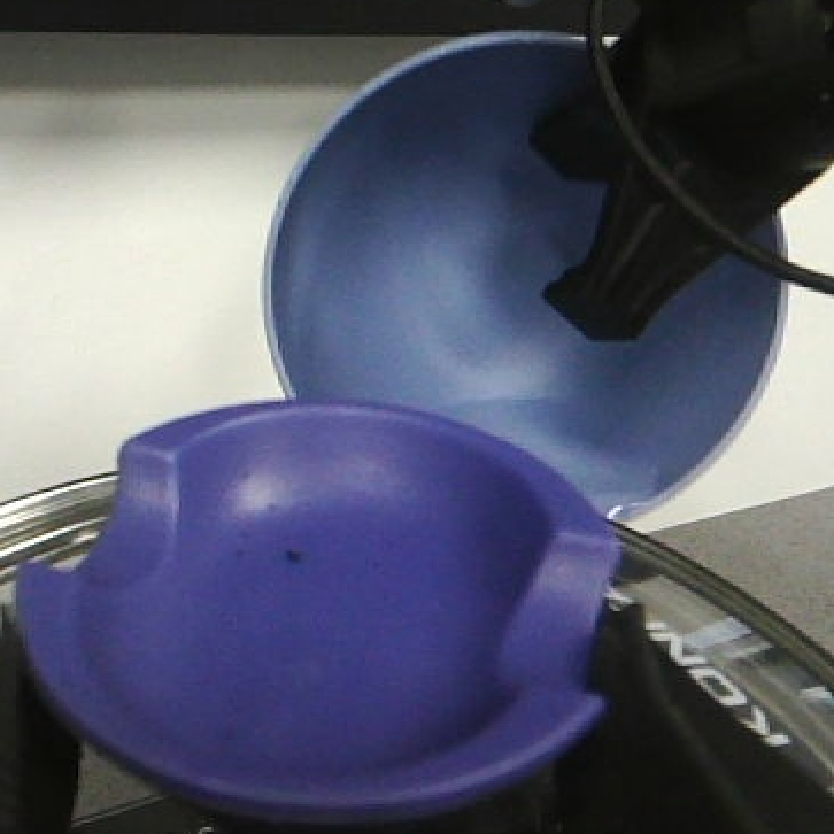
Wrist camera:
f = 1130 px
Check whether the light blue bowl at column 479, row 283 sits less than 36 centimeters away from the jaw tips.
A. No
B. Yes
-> B
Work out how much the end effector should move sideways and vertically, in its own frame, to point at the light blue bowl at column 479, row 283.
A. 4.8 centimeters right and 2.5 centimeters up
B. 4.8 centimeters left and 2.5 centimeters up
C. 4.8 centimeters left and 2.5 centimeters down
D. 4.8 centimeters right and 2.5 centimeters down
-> D
